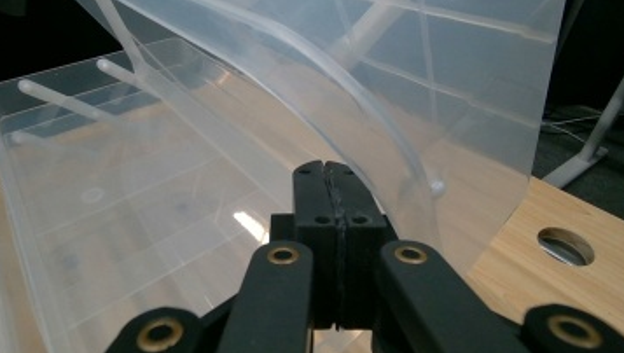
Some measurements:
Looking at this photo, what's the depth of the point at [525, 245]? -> 0.391 m
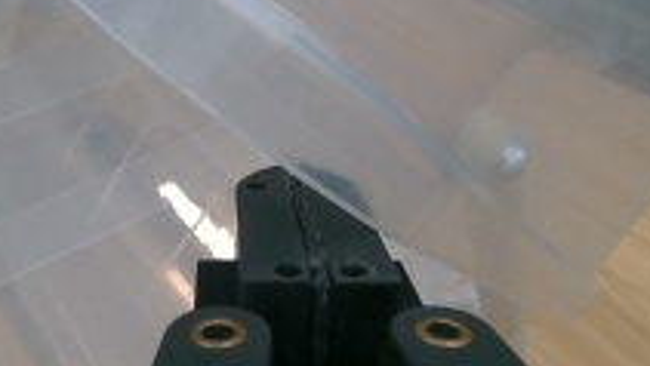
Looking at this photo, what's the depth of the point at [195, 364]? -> 0.065 m
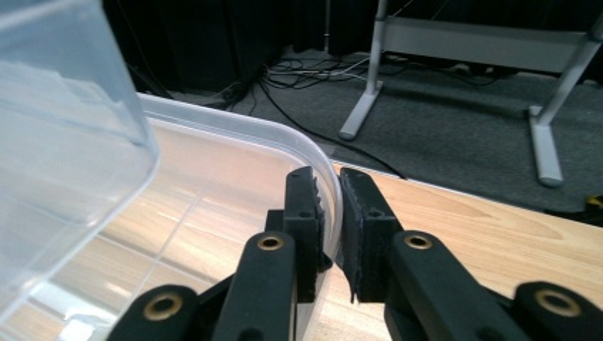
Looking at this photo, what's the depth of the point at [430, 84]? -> 1.617 m
